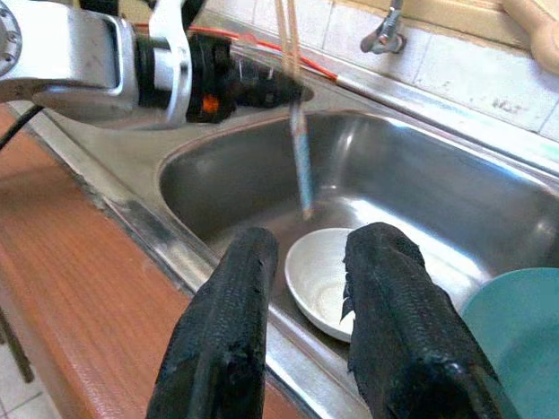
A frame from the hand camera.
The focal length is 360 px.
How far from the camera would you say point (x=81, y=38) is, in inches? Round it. 8 in
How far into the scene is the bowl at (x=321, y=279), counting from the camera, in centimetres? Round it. 43 cm
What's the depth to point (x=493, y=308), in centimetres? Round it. 18 cm
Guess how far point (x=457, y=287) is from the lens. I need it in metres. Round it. 0.47 m
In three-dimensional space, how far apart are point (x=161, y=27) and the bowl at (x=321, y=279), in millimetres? 309 mm
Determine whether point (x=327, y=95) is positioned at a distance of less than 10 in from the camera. no
